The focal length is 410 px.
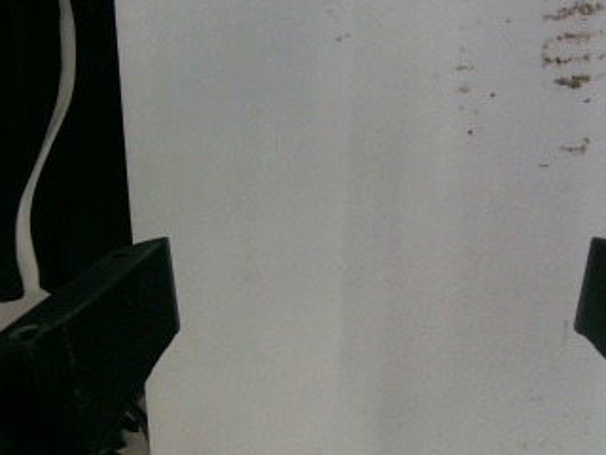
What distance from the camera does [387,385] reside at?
0.227 meters

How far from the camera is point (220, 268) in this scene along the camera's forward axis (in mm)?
234

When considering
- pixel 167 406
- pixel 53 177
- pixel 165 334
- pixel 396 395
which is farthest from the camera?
pixel 53 177

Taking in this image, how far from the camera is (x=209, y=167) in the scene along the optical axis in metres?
0.229

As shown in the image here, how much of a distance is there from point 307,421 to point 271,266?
0.093 meters

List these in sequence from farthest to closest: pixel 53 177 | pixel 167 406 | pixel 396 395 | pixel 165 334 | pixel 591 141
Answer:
pixel 53 177
pixel 167 406
pixel 396 395
pixel 591 141
pixel 165 334

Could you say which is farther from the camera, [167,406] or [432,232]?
[167,406]

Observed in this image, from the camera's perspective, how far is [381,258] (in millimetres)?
220

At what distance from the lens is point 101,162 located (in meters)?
0.326

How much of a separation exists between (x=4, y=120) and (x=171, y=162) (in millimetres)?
153

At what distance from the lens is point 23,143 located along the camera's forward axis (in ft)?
1.012

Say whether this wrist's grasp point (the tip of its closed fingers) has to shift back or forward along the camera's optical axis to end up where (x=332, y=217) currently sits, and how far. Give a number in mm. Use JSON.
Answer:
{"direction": "forward", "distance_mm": 111}

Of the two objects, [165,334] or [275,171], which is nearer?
[165,334]

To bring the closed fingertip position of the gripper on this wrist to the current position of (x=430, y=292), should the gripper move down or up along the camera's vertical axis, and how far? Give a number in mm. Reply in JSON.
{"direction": "down", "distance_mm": 29}

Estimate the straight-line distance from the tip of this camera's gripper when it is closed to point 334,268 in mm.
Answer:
115

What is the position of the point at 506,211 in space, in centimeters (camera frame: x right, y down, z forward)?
(10.7, -0.8, 20.8)

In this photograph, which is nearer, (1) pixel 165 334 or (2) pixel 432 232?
(1) pixel 165 334

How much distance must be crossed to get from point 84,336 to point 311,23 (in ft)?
0.637

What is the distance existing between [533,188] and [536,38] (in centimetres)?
7.5

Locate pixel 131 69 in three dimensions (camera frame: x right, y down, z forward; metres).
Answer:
(-0.092, -0.086, 0.230)

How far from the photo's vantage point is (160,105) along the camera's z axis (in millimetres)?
230

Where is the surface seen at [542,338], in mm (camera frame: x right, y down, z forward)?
(129, 60, 211)

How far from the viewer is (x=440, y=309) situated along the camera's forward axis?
218 millimetres

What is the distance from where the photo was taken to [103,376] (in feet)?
0.237

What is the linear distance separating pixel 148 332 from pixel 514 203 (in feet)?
0.621

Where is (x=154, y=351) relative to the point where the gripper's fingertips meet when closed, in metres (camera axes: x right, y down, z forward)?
(-0.048, 0.019, -0.024)

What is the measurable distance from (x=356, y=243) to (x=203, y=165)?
0.094m
